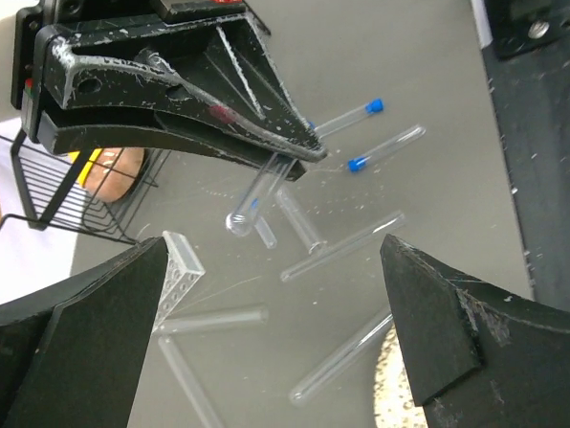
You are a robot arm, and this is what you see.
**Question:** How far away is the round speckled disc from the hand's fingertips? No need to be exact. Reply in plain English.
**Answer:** The distance from the fingertips to the round speckled disc is 25 cm.

